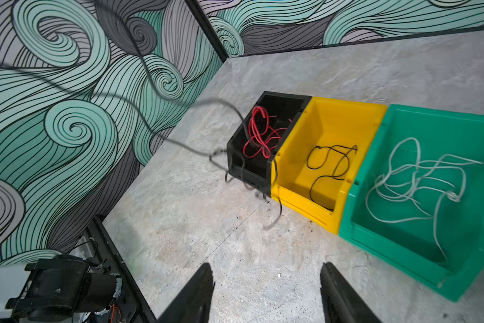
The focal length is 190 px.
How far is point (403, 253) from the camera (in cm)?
20.5
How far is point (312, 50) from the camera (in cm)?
55.1
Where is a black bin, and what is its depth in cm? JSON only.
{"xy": [286, 106], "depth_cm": 39.5}
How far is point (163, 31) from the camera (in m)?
0.64
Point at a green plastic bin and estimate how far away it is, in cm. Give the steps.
Position in the image: (479, 137)
Opposite edges: (410, 275), (446, 111)
Apparent size = √((446 − 410)² + (275 − 111)²) = 168 px
True size ≈ 18.3 cm
Depth = focal length × true size / apparent size = 190 × 18.3 / 168 = 20.7 cm
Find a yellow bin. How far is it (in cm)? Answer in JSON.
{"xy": [336, 124], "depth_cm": 34.4}
